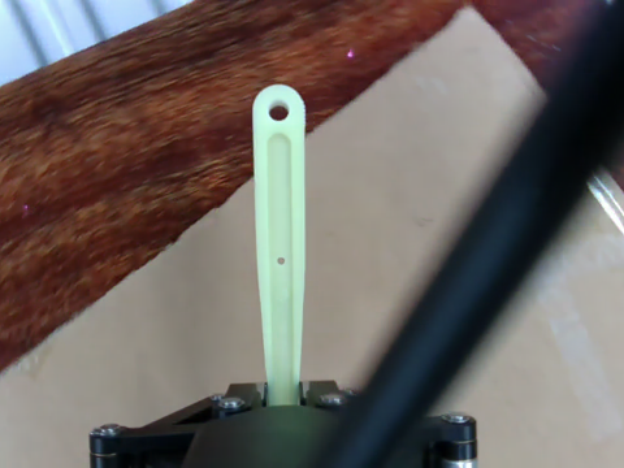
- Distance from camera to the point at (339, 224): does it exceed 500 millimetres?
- no
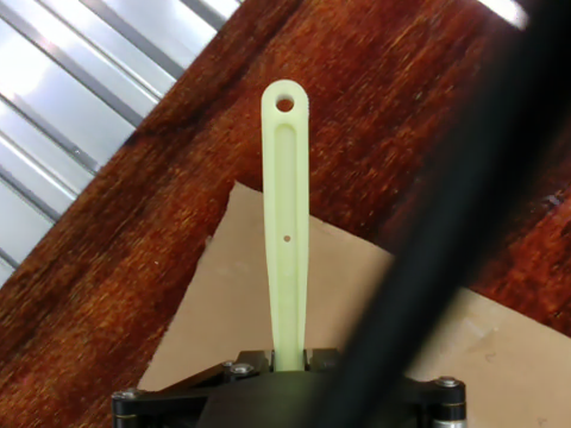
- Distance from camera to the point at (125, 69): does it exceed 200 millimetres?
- yes
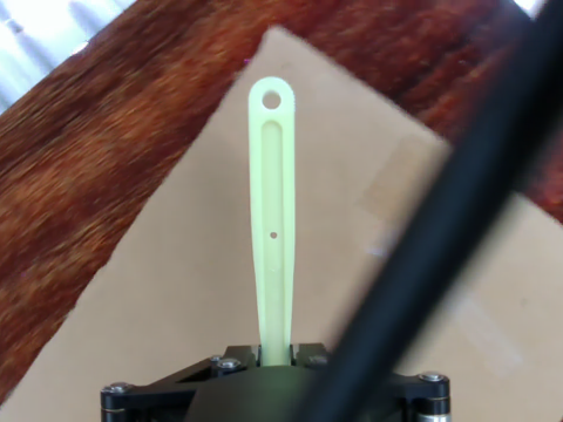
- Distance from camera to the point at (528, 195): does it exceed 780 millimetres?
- no
